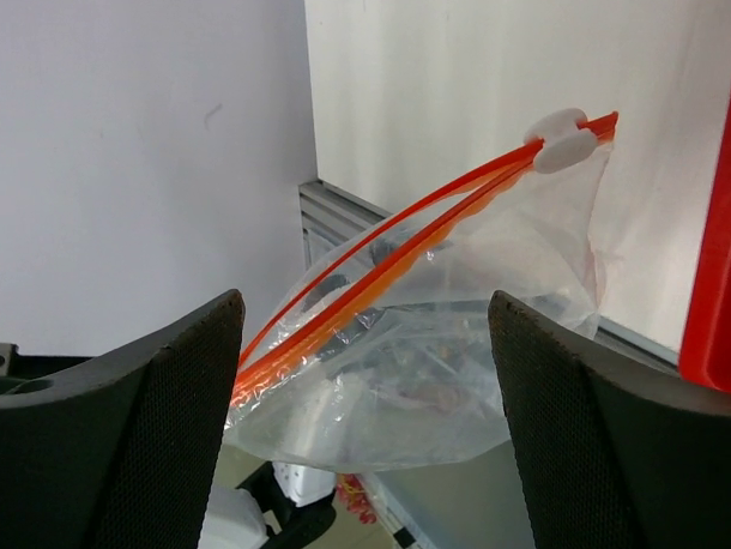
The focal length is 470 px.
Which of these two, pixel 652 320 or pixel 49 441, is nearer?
pixel 49 441

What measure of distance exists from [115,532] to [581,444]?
85mm

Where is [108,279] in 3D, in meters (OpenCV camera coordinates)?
(-0.342, 0.007, 0.619)

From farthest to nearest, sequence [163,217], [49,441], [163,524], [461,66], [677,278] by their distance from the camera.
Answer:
1. [163,217]
2. [461,66]
3. [677,278]
4. [163,524]
5. [49,441]

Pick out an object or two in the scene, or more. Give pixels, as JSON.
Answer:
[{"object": "white slider", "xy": [560, 140]}, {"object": "bag", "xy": [434, 380]}]

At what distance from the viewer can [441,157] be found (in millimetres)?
411

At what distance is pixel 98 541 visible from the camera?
0.076 m

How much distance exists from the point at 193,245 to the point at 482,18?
488mm

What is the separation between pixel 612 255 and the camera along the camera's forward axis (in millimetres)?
302

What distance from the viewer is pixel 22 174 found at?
520mm

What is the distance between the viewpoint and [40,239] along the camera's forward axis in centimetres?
55.6

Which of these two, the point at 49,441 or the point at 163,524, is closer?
the point at 49,441

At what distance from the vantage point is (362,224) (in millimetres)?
590

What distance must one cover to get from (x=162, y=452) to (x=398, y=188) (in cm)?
41.6

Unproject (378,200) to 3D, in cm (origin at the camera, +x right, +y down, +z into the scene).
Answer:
(1.4, -8.2, 52.1)

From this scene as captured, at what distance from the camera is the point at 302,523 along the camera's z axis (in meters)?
0.497

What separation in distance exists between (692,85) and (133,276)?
0.634m

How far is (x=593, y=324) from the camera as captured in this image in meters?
0.330
